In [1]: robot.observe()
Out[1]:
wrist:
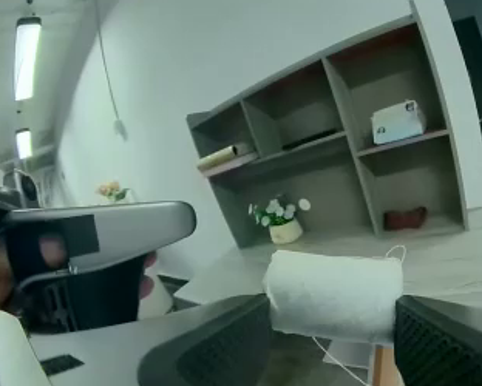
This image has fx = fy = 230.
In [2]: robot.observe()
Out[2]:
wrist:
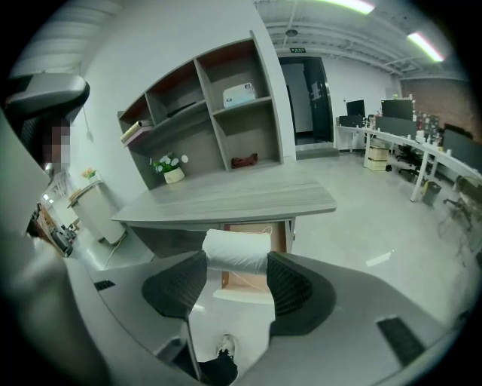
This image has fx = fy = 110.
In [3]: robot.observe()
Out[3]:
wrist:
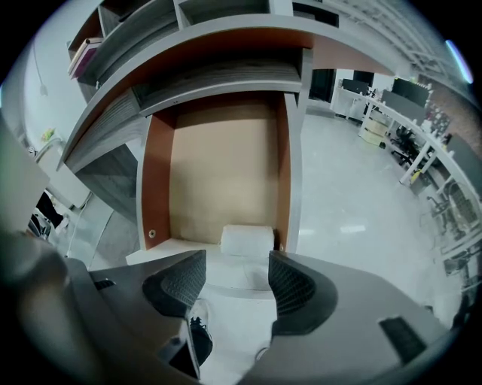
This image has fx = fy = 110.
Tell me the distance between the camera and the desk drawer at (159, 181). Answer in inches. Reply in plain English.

About 5.5 in.

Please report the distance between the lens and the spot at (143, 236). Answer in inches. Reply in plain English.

About 4.4 in from the camera.

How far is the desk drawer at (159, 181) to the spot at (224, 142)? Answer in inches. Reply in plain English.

I get 4.2 in.

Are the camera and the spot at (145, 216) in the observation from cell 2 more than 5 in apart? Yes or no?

yes

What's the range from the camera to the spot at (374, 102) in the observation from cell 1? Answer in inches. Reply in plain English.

Approximately 21.1 in.

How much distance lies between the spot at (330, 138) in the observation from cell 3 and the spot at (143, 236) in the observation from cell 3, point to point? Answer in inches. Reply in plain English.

They're about 19.7 in apart.

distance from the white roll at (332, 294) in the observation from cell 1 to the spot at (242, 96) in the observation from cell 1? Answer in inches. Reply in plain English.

Straight line: 27.8 in.

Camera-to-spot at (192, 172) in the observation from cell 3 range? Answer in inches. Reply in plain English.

That's 6.1 in.

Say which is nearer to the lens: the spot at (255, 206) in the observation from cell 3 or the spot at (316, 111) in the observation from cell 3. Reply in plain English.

Going with the spot at (255, 206) in the observation from cell 3.

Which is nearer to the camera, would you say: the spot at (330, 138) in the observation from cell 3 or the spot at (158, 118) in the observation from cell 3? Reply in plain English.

That's the spot at (158, 118) in the observation from cell 3.

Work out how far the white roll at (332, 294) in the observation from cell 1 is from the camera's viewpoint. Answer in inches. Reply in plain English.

Around 3.5 in.

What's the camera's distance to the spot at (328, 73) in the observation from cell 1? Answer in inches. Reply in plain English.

Maybe 19.9 in.

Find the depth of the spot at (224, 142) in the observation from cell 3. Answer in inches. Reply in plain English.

The camera is 5.8 in from the spot at (224, 142) in the observation from cell 3.

